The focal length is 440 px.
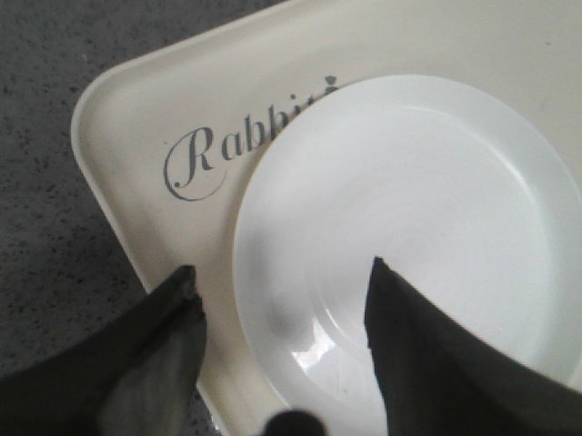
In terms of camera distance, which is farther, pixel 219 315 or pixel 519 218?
pixel 519 218

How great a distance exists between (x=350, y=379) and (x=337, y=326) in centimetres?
2.5

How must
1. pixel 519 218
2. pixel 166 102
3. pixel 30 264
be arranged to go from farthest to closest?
pixel 519 218, pixel 166 102, pixel 30 264

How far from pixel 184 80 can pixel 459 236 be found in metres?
0.164

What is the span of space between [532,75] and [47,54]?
266mm

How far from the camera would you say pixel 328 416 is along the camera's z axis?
20.7cm

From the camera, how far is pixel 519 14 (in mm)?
275

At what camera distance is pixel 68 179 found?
0.208m

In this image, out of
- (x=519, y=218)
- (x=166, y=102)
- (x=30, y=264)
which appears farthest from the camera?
(x=519, y=218)

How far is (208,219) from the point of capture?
8.40 inches

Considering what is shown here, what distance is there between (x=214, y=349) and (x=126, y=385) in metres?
0.141

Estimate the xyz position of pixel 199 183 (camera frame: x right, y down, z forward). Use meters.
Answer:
(-0.045, -0.007, 0.216)

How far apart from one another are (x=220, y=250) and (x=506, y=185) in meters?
0.159

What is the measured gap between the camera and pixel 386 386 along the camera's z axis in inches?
4.18

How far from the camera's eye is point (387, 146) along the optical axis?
238 mm

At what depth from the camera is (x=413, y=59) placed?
0.831 feet

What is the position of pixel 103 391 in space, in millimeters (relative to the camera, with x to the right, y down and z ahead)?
(-27, 28, 64)

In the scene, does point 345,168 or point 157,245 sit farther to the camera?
point 345,168

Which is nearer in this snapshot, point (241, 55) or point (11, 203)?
point (11, 203)

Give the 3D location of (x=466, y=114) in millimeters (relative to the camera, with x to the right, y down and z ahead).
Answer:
(96, -46, 246)

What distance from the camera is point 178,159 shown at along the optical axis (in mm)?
216

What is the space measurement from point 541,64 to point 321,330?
206mm

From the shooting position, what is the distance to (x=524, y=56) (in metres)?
0.270
